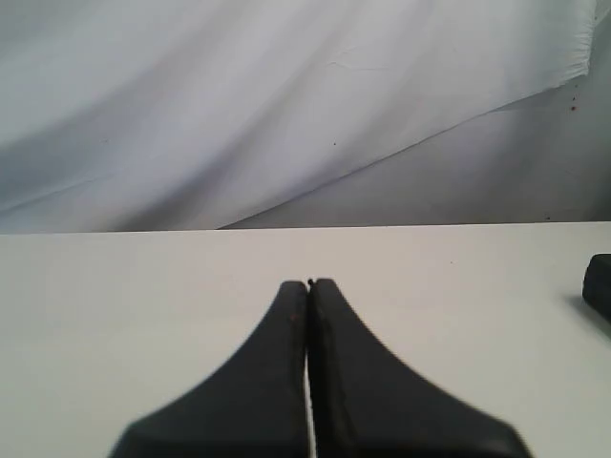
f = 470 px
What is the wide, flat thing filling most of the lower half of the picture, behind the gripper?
a tabletop

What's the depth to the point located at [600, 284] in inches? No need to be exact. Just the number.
19

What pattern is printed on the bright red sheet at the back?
The sheet at the back isn't bright red; it is plain and whitish-grey.

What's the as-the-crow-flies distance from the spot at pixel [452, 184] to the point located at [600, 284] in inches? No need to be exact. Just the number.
23

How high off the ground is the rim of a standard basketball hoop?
The rim of a standard basketball hoop is 10 feet, or about 3.05 metres, off the ground.

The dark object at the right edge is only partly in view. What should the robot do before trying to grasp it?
move right to see it fully

